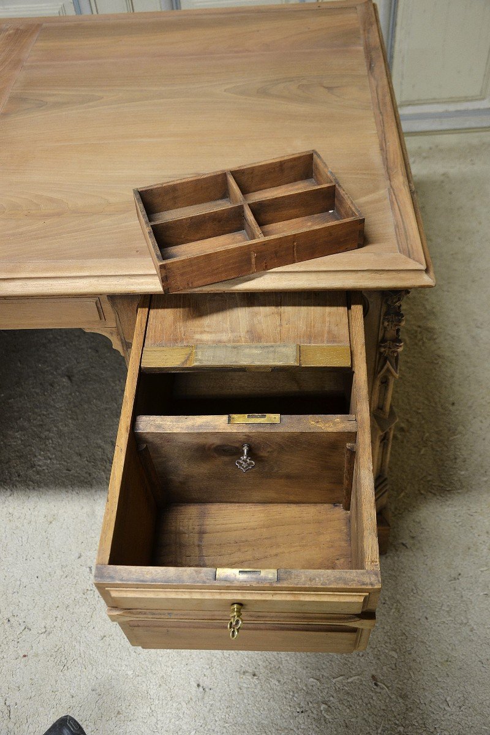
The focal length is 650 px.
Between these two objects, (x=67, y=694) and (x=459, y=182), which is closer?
(x=67, y=694)

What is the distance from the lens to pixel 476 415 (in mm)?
1645

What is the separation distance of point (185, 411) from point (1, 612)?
0.60 m

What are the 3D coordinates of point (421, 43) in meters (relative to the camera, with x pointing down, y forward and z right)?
(-1.15, 2.31, 0.63)

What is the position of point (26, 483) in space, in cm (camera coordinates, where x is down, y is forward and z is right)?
(28, 159, -54)

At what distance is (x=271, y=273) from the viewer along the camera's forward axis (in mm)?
1034

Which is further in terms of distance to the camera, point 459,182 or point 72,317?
point 459,182

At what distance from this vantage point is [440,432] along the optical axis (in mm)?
1617

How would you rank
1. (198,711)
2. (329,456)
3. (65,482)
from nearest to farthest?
(329,456), (198,711), (65,482)

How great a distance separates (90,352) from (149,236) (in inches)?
36.2

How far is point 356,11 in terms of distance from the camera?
1.63 m

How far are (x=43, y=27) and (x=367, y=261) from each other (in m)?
1.19

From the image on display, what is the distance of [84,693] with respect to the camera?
4.11 ft

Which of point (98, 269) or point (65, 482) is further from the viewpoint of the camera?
point (65, 482)

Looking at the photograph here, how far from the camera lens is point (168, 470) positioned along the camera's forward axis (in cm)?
108

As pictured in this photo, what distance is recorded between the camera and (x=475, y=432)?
161 cm

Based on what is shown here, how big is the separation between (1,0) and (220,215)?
5.77ft

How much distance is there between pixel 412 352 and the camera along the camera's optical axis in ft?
5.95

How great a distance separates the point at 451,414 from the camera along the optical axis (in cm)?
165

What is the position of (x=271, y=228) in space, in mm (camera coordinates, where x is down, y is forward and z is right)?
(-246, 1147, 46)

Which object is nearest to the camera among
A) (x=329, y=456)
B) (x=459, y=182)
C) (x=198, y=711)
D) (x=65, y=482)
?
(x=329, y=456)

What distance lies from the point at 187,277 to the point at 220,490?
1.24 ft

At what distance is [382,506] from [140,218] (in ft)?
2.58
